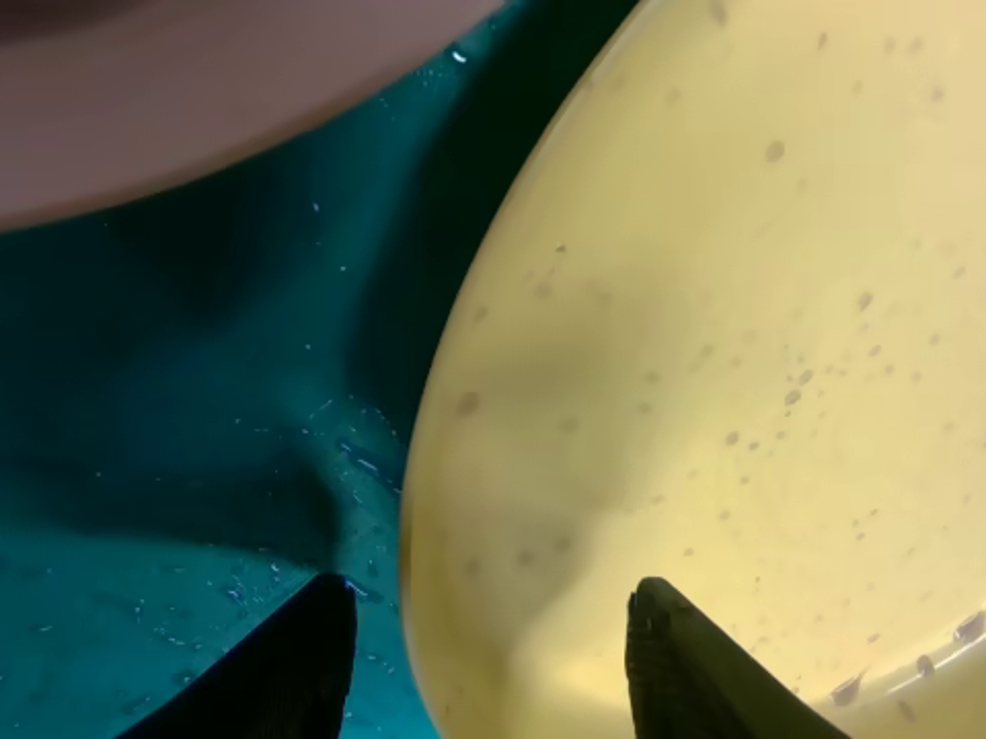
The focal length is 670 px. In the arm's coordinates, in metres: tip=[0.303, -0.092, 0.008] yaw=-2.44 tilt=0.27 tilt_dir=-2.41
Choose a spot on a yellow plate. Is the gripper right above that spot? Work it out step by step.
Yellow plate: pixel (769, 407)
Going straight down, the gripper lands at: (459, 538)
Error right in the image ≈ 0.059 m
Error up in the image ≈ 0.013 m
Image right, in the arm's axes = (cos(yaw), sin(yaw)) = (cos(-2.44), sin(-2.44)) = (-0.764, -0.645)
Image up, in the arm's axes = (-sin(yaw), cos(yaw)) = (0.645, -0.764)
Move = error right * image right + error up * image up = 0.059 * (-0.764, -0.645) + 0.013 * (0.645, -0.764) = (-0.037, -0.048) m
Target = tip + move = (0.303, -0.092) + (-0.037, -0.048) = (0.266, -0.140) m
Length of the move = sqrt((-0.037)^2 + (-0.048)^2) = 0.061 m
Lined up (within 0.02 m)? 0.061 >= 0.02, so no
